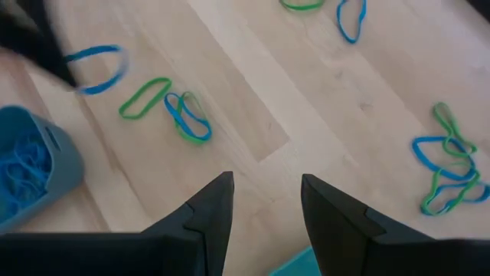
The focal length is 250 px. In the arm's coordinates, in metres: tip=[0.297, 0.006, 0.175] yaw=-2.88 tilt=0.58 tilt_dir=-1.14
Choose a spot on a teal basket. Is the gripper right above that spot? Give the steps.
Teal basket: at (19, 122)
Going straight down, the gripper lands at: (271, 188)
Error right in the image ≈ -0.285 m
Error up in the image ≈ 0.071 m
Image right, in the arm's axes = (cos(yaw), sin(yaw)) = (cos(-2.88), sin(-2.88)) = (-0.966, -0.259)
Image up, in the arm's axes = (-sin(yaw), cos(yaw)) = (0.259, -0.966)
Move = error right × image right + error up × image up = -0.285 × (-0.966, -0.259) + 0.071 × (0.259, -0.966) = (0.294, 0.005) m
New position = tip + move = (0.297, 0.006) + (0.294, 0.005) = (0.591, 0.011) m
Distance to move = √(0.294² + 0.005²) = 0.294 m
Lined up (within 0.02 m)? 0.294 ≥ 0.02, so no
